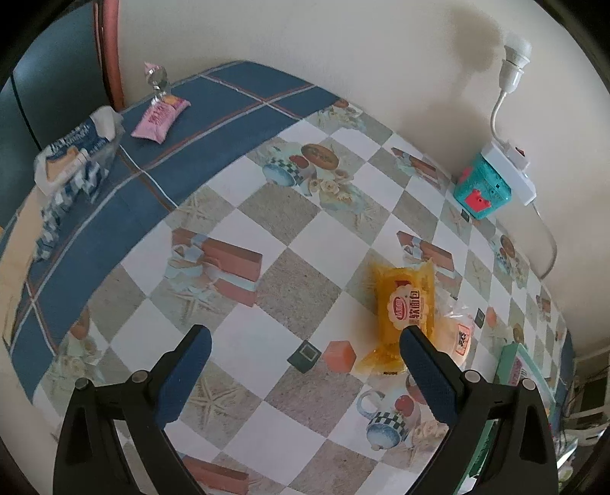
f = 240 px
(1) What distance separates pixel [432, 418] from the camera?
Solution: 184 millimetres
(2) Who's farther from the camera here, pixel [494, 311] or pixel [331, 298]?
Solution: pixel [494, 311]
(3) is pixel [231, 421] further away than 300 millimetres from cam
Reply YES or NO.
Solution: NO
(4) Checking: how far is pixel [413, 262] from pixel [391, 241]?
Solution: 36 millimetres
